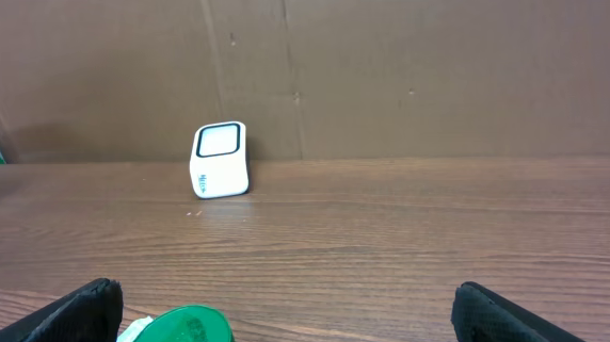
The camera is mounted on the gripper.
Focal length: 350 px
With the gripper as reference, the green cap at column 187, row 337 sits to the left.
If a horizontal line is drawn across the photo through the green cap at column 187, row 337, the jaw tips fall above it.
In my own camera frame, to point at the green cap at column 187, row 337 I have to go down.
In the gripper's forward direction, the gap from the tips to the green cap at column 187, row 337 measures 3.2 in.
